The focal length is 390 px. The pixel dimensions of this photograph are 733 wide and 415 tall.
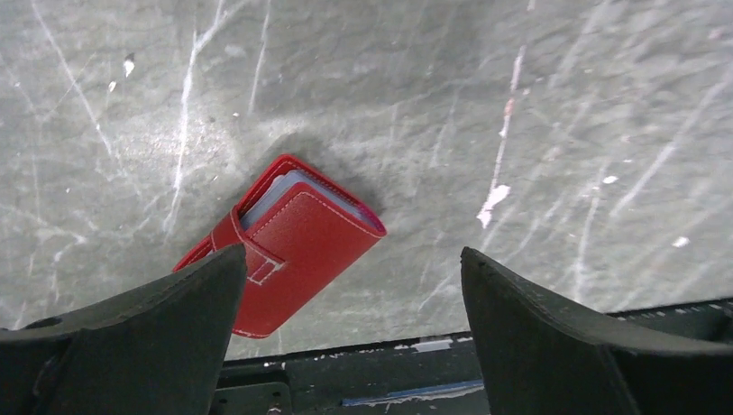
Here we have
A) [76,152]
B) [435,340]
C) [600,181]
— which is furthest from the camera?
[435,340]

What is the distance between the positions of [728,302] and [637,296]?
0.111 meters

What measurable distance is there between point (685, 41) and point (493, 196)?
0.134m

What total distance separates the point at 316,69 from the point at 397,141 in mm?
58

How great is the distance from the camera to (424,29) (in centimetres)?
19.0

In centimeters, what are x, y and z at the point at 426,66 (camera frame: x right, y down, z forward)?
(3.1, -7.2, 19.9)

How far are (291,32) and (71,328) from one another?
15.3 centimetres

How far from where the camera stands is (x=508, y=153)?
0.235 meters

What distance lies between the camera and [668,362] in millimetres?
46

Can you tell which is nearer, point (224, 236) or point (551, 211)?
point (224, 236)

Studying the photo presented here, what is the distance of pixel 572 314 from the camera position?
83 millimetres

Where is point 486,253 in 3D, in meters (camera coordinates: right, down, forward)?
(0.085, 0.032, 0.274)

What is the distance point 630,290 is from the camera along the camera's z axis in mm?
326

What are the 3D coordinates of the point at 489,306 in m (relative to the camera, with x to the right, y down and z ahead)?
(0.036, 0.029, 0.114)

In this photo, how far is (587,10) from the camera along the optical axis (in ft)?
0.648

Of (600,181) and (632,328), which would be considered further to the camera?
(600,181)

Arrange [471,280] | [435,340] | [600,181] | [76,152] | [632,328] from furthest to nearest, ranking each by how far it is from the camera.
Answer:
[435,340] → [600,181] → [76,152] → [471,280] → [632,328]

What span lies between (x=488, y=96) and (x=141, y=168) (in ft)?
0.621

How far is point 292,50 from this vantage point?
185 mm

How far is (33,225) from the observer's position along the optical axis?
209 millimetres

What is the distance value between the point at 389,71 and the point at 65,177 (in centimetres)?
17.4

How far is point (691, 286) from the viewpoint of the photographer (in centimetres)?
33.7

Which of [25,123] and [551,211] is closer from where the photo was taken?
[25,123]
